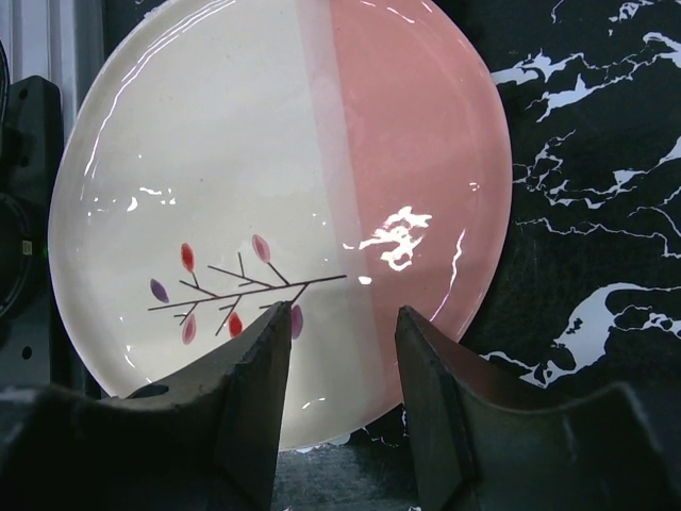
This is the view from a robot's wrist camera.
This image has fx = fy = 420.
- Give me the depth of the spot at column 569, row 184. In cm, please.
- 15.0 centimeters
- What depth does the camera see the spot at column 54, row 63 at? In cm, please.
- 23.8 centimeters
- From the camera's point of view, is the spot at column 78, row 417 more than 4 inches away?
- No
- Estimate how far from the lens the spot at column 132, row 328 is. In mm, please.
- 187 millimeters
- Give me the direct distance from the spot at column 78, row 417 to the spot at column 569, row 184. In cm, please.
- 16.0 centimeters
